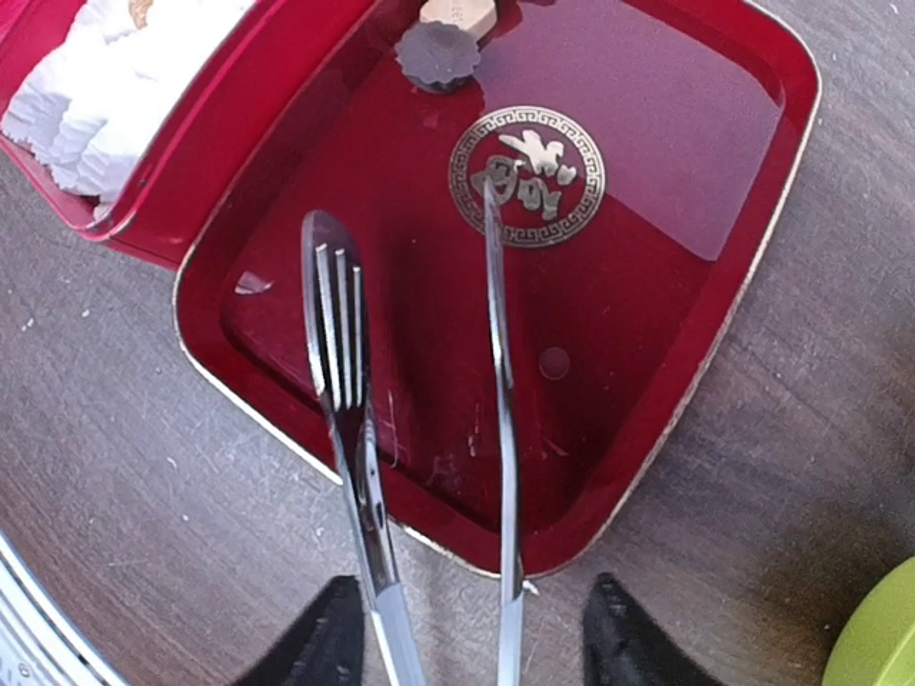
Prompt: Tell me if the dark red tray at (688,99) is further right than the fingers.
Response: yes

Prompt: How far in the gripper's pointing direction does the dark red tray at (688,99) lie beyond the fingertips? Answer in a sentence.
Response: To be level with the dark red tray at (688,99), the gripper must still advance 12.3cm.

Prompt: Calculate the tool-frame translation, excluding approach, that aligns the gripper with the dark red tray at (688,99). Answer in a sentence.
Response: The alignment correction needed for the dark red tray at (688,99) in the tool frame is 8.6cm to the right and 10.9cm up.

